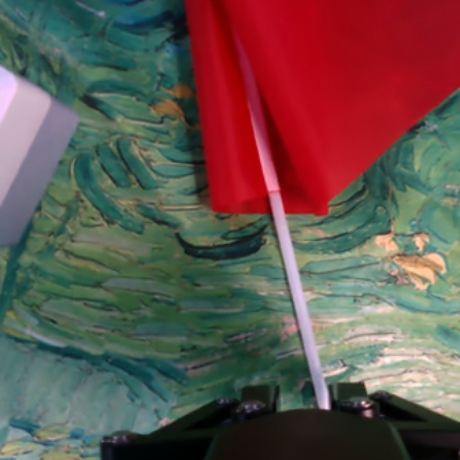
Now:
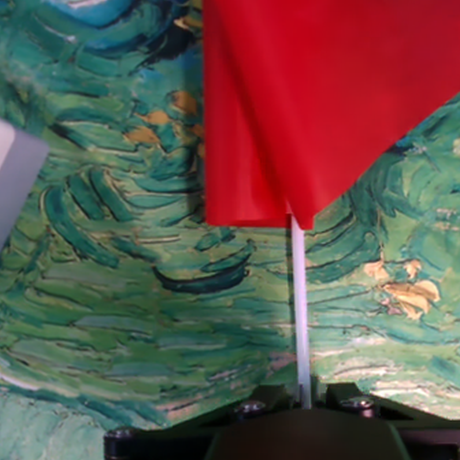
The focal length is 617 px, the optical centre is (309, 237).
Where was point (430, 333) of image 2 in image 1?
[436, 303]
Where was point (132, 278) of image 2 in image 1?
[156, 243]
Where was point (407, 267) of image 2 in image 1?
[416, 240]
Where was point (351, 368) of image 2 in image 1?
[360, 335]
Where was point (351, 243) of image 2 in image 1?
[363, 215]
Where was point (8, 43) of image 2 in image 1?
[42, 16]
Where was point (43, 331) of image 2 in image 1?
[71, 292]
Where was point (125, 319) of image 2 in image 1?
[148, 282]
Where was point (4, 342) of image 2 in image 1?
[34, 301]
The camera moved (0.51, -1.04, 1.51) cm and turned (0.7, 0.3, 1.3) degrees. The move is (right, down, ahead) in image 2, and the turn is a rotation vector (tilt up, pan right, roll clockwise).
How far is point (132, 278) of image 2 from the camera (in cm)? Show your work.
Same point in image 1: (156, 243)
Lens distortion: small
Without the rotation = (156, 243) rotated by (-0.7, -0.3, -1.3) degrees = (153, 254)
Shift in y = 254 − 278 = -24 px
Pixels from centre = 254 − 237 = 17 px
Depth = (focal length × move down − pixels from centre × move ahead) / shift = (617 × (-1.04) − 17 × 1.51) / (-24) = (-641.68 − 25.67) / (-24) = -667.35 / (-24) = 27.8 cm
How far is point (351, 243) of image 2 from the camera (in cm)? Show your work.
Same point in image 1: (363, 215)
Lens distortion: small
Without the rotation = (363, 215) rotated by (-0.7, -0.3, -1.3) degrees = (359, 221)
Shift in y = 221 − 243 = -22 px
Pixels from centre = 221 − 237 = -16 px
Depth = (focal length × move down − pixels from centre × move ahead) / shift = (617 × (-1.04) − (-16) × 1.51) / (-22) = (-641.68 − (-24.16)) / (-22) = -617.52 / (-22) = 28.1 cm
